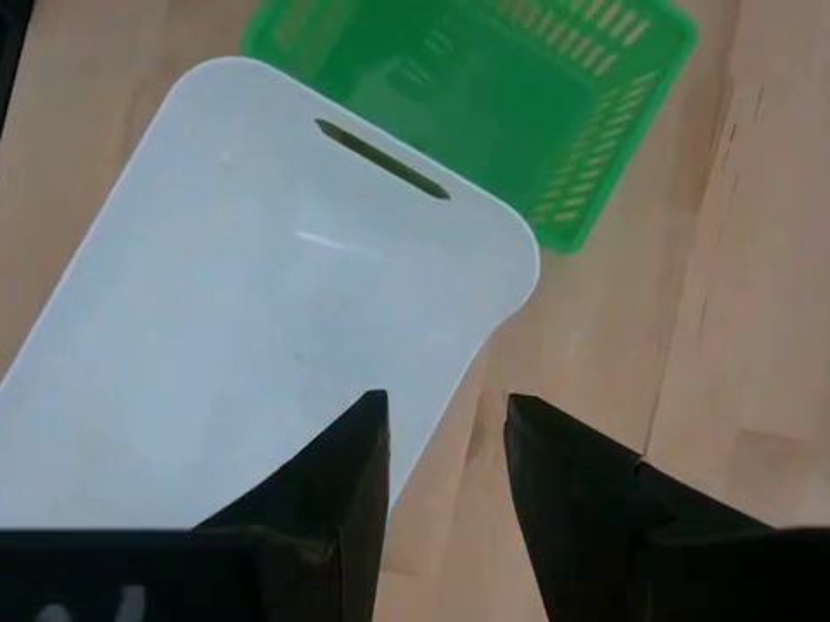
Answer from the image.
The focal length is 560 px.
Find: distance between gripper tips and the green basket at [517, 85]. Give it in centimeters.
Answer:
21.5 cm
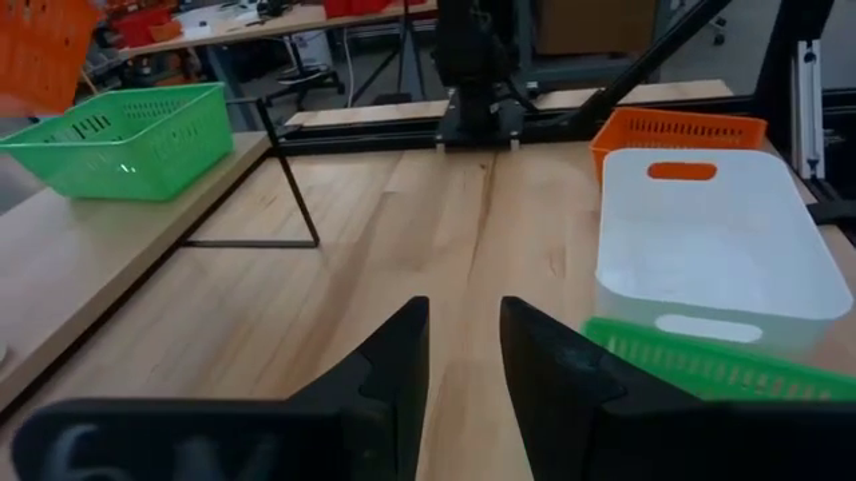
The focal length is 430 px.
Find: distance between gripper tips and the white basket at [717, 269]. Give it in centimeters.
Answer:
37.3 cm
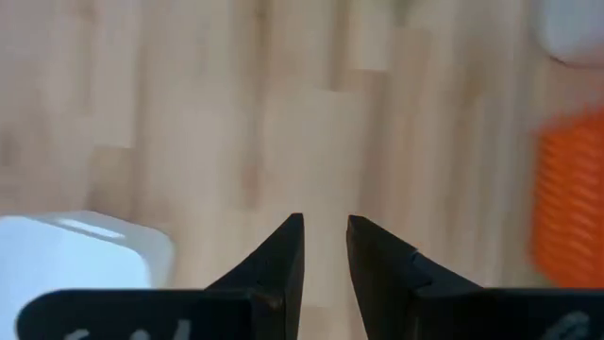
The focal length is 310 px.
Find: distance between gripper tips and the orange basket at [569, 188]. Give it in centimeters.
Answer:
30.5 cm
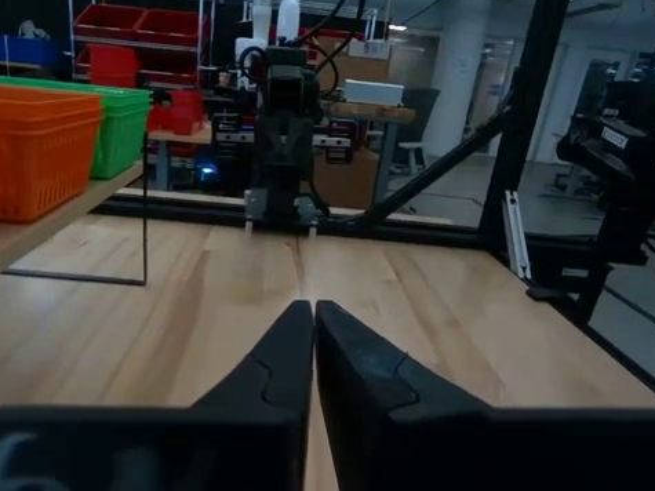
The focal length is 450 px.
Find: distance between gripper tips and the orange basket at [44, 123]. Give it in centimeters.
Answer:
22.5 cm
